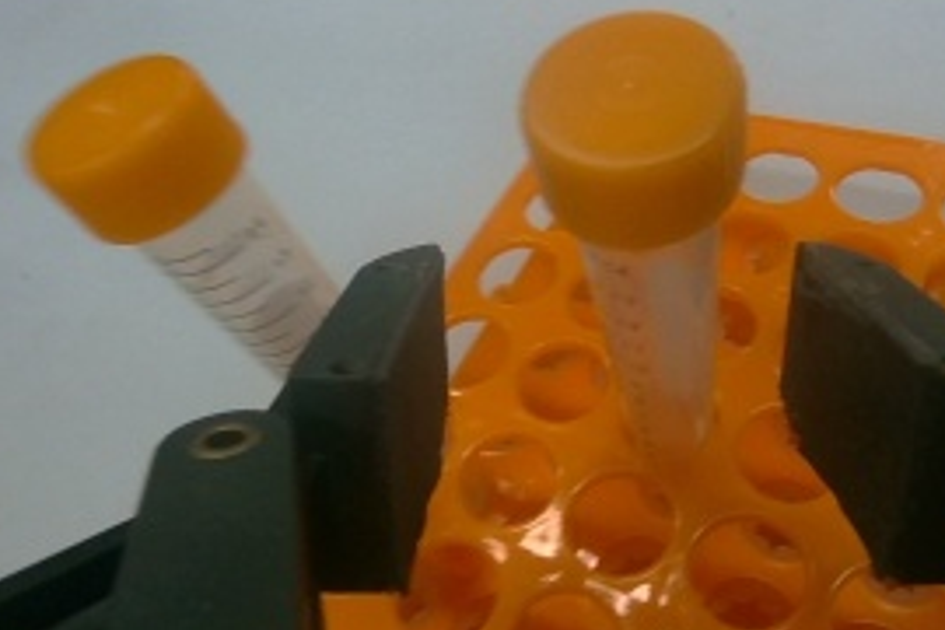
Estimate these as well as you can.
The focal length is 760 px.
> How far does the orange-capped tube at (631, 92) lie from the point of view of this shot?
0.071 metres
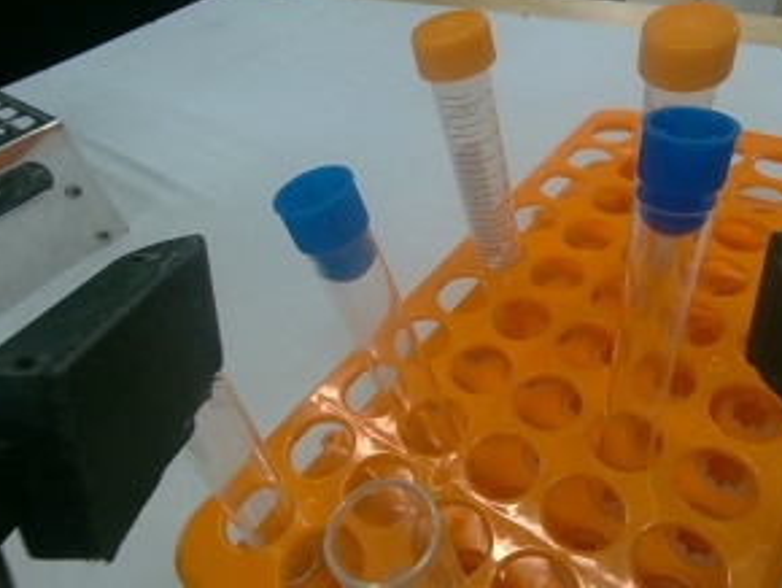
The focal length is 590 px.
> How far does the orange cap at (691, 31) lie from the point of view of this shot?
0.130 metres
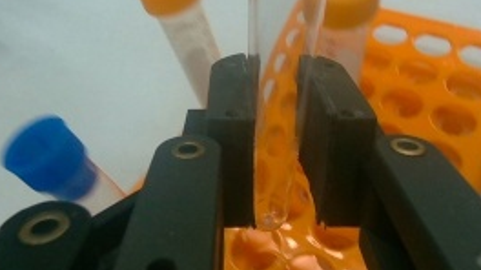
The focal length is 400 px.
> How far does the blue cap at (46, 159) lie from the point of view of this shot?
0.089 metres
